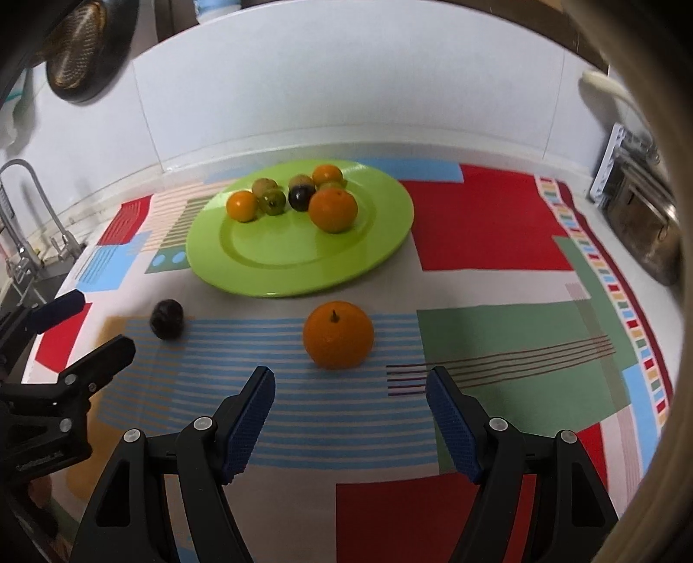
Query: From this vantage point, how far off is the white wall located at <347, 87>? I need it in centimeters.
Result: I'd say 24.2 cm.
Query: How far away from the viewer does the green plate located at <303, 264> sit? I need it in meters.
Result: Depth: 0.200 m.
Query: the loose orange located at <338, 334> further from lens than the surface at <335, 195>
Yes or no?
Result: No.
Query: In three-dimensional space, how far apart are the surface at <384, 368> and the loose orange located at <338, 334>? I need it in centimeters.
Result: About 4.1 cm.
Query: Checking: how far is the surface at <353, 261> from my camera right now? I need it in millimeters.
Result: It's 191 mm away.
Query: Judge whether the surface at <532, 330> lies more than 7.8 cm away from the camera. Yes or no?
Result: Yes.
